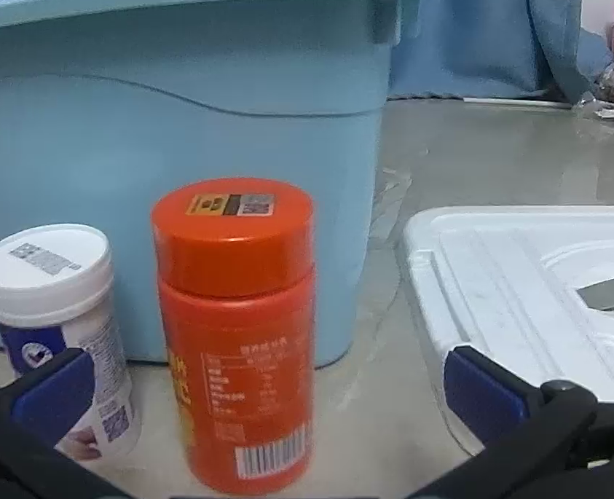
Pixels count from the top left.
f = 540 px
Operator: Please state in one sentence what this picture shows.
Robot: The picture shows an orange bottle and a white-capped container standing in front of a light blue plastic bin, with gripper fingers visible at the lower edges.
Operator: the depth at the orange bottle at (239, 340) in inches? Roughly is fine.
Robot: 6 inches.
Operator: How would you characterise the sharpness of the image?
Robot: Somewhat soft and slightly blurry.
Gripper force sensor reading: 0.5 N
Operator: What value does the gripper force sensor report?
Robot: 0.5 N
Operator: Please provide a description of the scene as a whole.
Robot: An orange bottle with a barcode stands on a greyish surface, with a white-capped container to its left and a light blue plastic bin behind it. A white plastic object lies on the right, and blue fabric is visible in the background. Two dark gripper fingers with blue pads extend into the lower part of the view.
